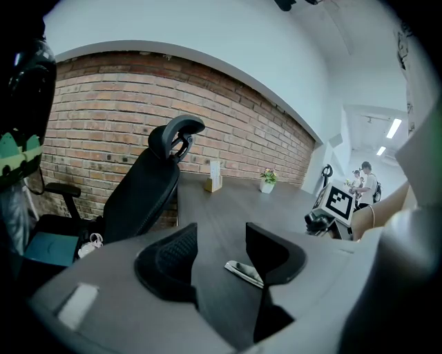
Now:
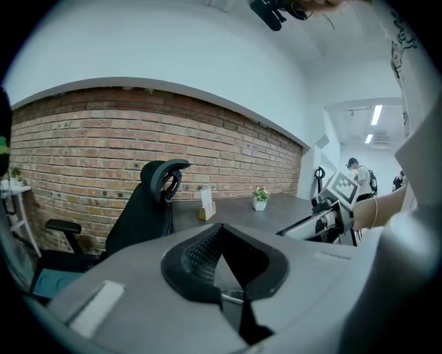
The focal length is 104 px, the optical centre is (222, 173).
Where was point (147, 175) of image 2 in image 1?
[155, 137]
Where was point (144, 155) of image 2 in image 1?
[155, 120]
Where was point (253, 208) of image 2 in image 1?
[259, 190]
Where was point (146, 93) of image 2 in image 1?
[164, 59]
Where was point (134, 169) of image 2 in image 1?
[142, 133]
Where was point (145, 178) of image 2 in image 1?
[153, 140]
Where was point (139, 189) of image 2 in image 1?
[144, 154]
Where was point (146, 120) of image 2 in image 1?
[161, 85]
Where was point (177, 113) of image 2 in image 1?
[194, 81]
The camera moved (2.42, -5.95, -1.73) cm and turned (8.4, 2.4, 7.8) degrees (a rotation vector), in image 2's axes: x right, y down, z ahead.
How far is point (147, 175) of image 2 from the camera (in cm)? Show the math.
Match in image 1: (155, 137)
Lens distortion: too large to triangulate
Depth ≈ 36.1 cm
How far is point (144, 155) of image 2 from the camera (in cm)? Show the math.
Match in image 1: (155, 120)
Lens distortion: too large to triangulate
Depth ≈ 50.4 cm
